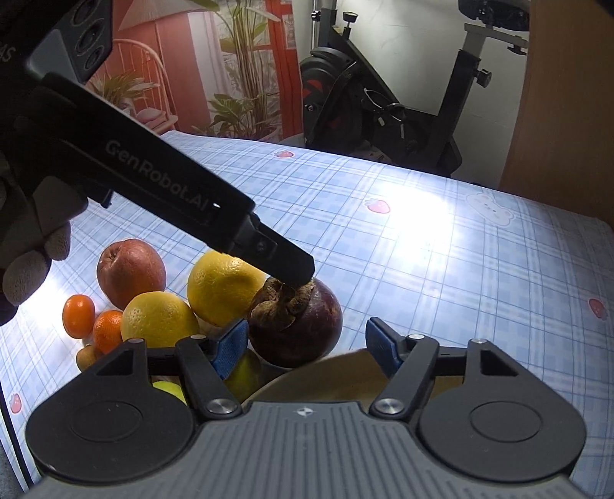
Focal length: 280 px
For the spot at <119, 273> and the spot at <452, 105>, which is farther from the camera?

The spot at <452, 105>.

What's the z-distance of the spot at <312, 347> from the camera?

Approximately 14.1 cm.

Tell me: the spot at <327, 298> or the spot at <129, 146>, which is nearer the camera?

The spot at <129, 146>.

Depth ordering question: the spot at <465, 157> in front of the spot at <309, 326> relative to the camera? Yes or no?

No.

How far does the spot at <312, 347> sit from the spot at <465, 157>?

Approximately 120.4 cm.

